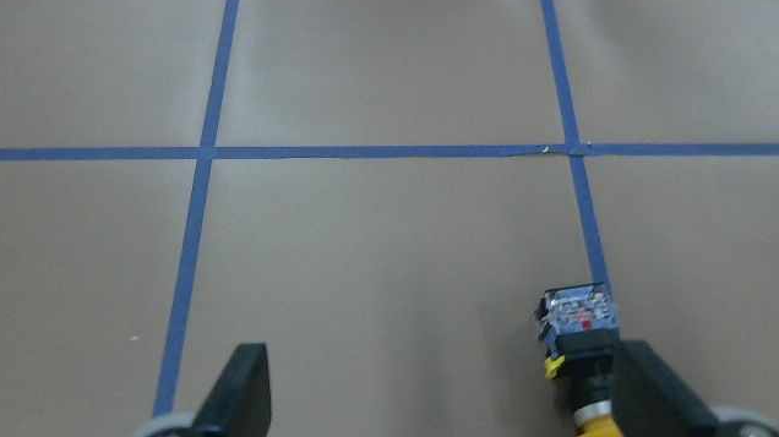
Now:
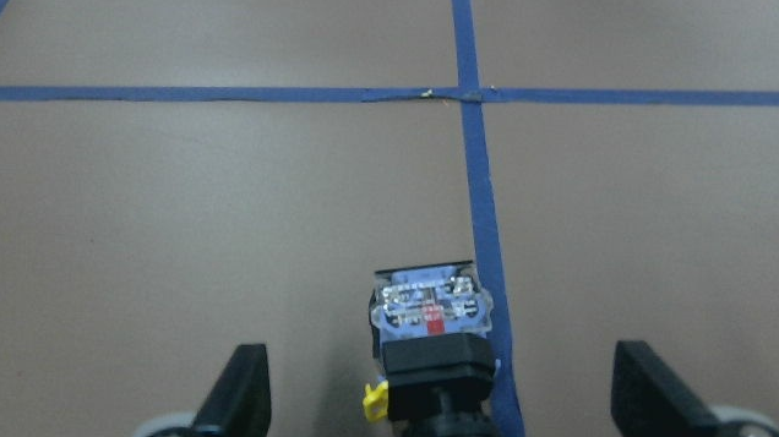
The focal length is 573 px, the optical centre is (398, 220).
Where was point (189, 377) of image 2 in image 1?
[427, 354]
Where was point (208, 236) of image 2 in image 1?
[417, 262]
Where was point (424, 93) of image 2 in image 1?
[543, 149]
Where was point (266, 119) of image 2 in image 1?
[435, 173]
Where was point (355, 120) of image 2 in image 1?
[497, 173]
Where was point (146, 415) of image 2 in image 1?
[407, 377]
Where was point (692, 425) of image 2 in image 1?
on the gripper
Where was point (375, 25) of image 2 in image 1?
[498, 92]
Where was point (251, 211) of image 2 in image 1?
[440, 243]
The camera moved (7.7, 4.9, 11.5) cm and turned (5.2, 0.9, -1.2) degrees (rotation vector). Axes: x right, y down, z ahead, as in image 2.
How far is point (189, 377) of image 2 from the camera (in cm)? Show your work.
In image 1: (427, 354)
Lens distortion: small
Without the rotation = (427, 354) rotated by (-5.2, -0.9, 1.2) degrees = (415, 411)
Disparity in x = 415 - 189 = 226 px
Pixels from centre = 415 - 398 = 17 px
Depth = (focal length · move right - pixels from centre · move ahead) / disparity = (573 · 7.7 - 17 · 11.5) / 226 = (4412.1 - 195.5) / 226 = 4216.6 / 226 = 18.7 cm
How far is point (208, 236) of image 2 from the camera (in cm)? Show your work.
In image 1: (417, 262)
Lens distortion: small
Without the rotation = (417, 262) rotated by (-5.2, -0.9, 1.2) degrees = (407, 315)
Disparity in x = 407 - 208 = 199 px
Pixels from centre = 407 - 398 = 9 px
Depth = (focal length · move right - pixels from centre · move ahead) / disparity = (573 · 7.7 - 9 · 11.5) / 199 = (4412.1 - 103.5) / 199 = 4308.6 / 199 = 21.7 cm
